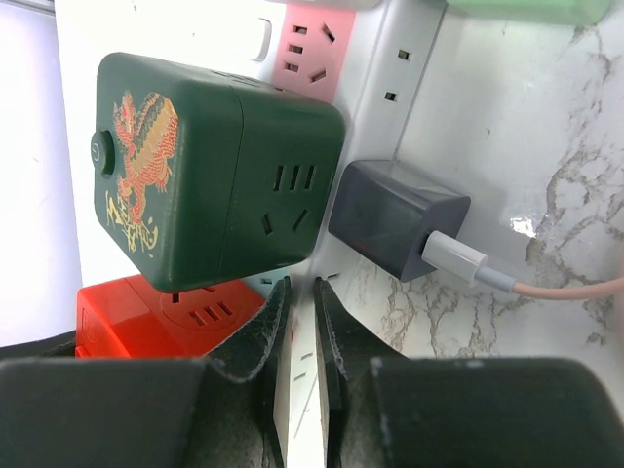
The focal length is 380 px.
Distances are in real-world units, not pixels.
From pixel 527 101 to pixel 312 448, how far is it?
0.19 m

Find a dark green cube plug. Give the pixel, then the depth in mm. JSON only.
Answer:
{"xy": [210, 175], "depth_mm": 93}

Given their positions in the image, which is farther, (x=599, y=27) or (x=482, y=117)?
(x=482, y=117)

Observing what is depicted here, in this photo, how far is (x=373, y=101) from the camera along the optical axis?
4.77 inches

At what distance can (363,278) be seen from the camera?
0.533 ft

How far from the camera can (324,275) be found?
14.8 centimetres

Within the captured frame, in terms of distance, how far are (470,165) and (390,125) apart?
0.03 m

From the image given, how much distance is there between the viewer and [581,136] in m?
0.10

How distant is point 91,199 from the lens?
55.5 centimetres

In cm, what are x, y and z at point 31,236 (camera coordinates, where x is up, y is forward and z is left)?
(-0.3, 65.4, 48.3)

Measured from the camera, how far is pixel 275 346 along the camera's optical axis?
0.278 feet

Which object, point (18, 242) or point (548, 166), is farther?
point (18, 242)

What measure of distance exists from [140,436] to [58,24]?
83.0cm

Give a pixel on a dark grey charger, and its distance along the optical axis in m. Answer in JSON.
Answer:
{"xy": [390, 219], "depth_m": 0.113}

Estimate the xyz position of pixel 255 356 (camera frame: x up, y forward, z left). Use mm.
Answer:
(-25, 77, 11)

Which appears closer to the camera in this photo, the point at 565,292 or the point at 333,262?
the point at 565,292

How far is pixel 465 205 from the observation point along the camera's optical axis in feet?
0.39

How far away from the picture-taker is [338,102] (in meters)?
0.12
